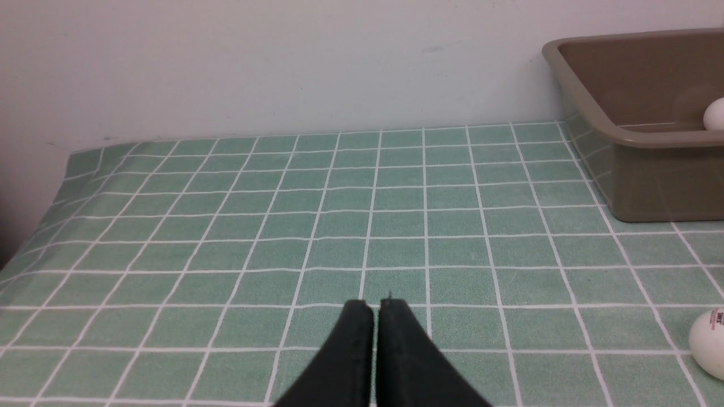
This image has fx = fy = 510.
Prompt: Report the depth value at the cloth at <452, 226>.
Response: 42.2 cm.

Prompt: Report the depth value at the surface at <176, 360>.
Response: 32.7 cm.

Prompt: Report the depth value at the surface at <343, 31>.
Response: 52.1 cm.

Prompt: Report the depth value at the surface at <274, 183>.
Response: 50.5 cm.

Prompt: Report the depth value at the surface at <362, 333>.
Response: 9.6 cm.

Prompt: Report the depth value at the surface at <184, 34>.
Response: 53.4 cm.

